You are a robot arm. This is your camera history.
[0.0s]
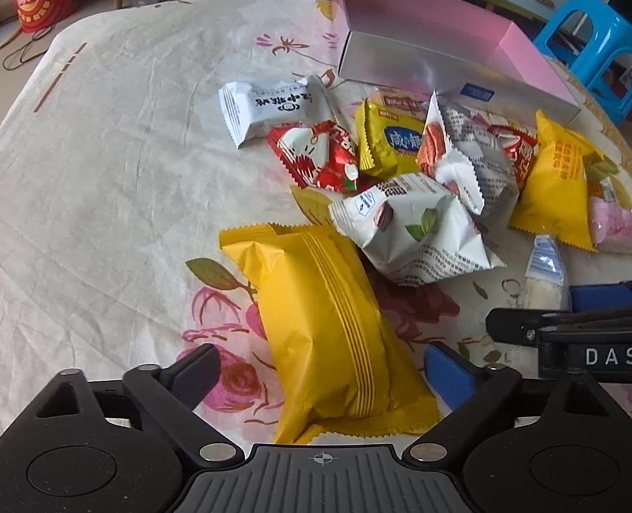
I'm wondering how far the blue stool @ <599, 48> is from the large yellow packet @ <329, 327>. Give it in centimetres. ~120.9 cm
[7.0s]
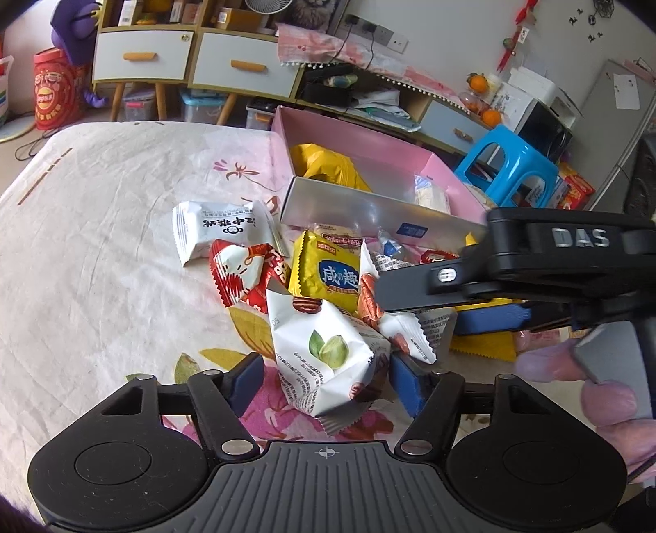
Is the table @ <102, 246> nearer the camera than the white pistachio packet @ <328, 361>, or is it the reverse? The white pistachio packet.
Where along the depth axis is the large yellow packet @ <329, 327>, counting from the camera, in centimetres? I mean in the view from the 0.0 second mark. 12.6 cm.
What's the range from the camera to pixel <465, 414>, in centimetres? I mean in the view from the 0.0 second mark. About 7.1 cm from the camera.
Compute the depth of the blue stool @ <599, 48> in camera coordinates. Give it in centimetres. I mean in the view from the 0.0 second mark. The depth is 68.8 cm.
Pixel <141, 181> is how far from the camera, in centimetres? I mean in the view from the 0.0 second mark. 20.1 cm or so.
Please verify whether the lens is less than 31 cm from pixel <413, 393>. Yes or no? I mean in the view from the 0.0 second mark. Yes.
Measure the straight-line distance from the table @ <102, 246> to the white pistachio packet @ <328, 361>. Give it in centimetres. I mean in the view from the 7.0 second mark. The distance is about 18.0 cm.
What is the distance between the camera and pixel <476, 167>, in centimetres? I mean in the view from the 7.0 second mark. Pixel <476, 167> sits about 136.6 cm away.
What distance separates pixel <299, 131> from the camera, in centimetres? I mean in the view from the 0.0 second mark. Maybe 19.0 cm.
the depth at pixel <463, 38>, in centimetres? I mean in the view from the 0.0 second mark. It's about 36.3 cm away.
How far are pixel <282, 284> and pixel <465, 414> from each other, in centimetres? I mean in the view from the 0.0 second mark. Close to 8.4 cm.
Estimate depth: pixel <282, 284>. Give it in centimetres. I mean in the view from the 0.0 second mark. Pixel <282, 284> sits about 13.7 cm away.
